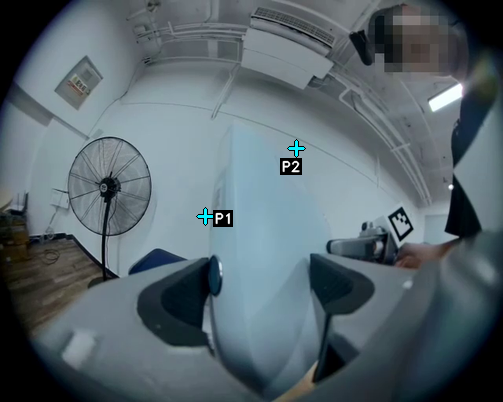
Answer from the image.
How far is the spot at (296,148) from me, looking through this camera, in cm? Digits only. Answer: 153.9
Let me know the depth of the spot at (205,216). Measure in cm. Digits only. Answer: 118.6
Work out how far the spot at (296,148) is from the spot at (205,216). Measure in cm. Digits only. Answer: 147.5
